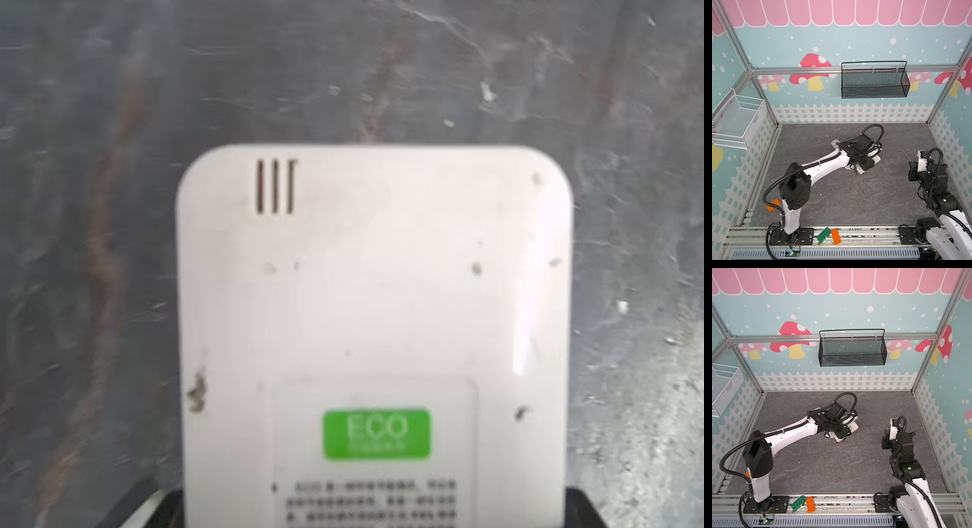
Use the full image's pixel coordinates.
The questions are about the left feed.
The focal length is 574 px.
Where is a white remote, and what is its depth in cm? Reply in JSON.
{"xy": [375, 286], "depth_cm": 7.8}
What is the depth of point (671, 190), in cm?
22.7
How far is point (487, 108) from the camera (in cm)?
23.3
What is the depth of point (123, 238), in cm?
23.0
